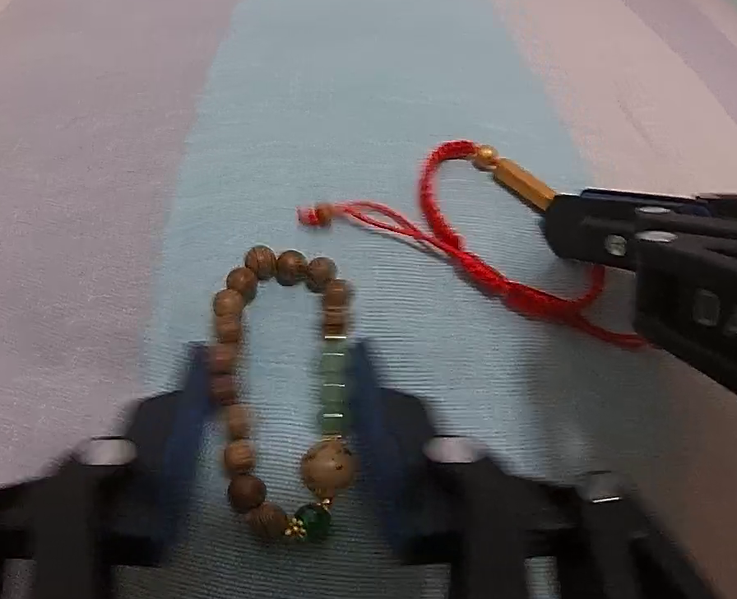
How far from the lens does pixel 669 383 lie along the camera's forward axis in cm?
13.3

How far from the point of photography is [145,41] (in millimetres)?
189

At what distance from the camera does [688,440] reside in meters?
0.124

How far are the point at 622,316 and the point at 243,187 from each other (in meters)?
0.123

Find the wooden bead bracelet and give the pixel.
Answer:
(282, 399)

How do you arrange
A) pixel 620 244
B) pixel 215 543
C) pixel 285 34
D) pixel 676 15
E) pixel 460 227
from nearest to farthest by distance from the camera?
pixel 215 543 < pixel 620 244 < pixel 460 227 < pixel 285 34 < pixel 676 15

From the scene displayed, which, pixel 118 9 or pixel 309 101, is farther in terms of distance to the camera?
pixel 118 9

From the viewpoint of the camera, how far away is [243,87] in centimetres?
17.6

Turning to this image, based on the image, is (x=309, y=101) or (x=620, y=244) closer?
(x=620, y=244)

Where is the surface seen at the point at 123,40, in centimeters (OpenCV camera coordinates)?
(-10.9, -11.7, 18.8)

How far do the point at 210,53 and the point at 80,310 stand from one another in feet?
0.425

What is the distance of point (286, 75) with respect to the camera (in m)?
0.184

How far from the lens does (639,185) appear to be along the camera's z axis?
0.595 ft

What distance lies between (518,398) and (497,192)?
71 millimetres

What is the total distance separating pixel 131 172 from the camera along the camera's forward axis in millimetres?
144

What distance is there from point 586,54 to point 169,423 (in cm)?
27.5

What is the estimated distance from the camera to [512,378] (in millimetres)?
127

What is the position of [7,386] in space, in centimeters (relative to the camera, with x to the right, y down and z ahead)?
(-8.9, 2.5, 10.2)
